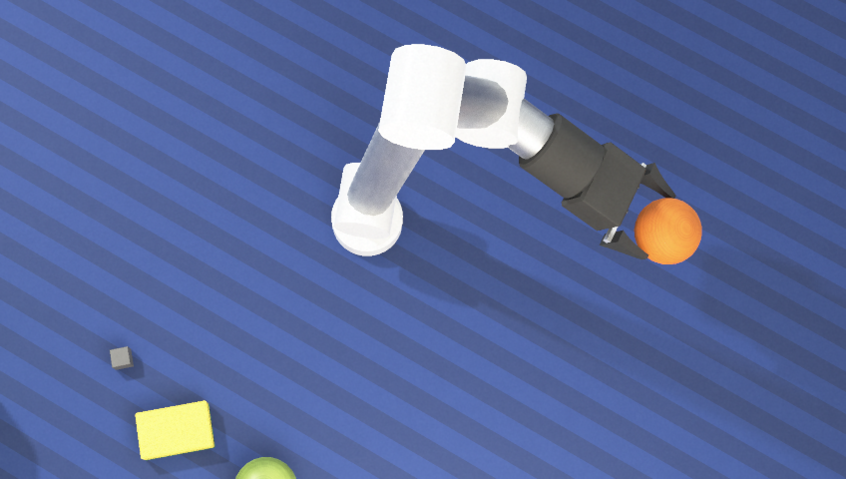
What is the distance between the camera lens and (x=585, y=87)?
1.657 metres

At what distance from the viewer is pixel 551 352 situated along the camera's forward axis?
5.127 ft

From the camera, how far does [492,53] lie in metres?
1.664

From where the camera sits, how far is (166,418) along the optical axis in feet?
4.908

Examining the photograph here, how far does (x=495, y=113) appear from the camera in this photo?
49.64 inches

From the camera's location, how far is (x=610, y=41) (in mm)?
1675

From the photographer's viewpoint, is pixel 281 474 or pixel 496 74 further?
pixel 281 474

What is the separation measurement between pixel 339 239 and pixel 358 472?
0.303 meters

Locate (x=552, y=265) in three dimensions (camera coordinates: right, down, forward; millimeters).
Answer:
(173, 35, 1592)

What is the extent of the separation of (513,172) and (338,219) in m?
0.283

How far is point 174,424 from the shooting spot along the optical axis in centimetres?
149.5

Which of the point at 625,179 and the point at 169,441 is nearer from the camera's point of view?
the point at 625,179

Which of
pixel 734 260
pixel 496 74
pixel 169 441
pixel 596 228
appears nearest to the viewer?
pixel 496 74

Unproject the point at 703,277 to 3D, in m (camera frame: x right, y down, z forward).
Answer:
(0.378, 0.052, 1.596)

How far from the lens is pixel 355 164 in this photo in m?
1.476

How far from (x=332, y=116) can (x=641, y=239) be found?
483 millimetres

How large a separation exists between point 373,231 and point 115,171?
38.4 centimetres
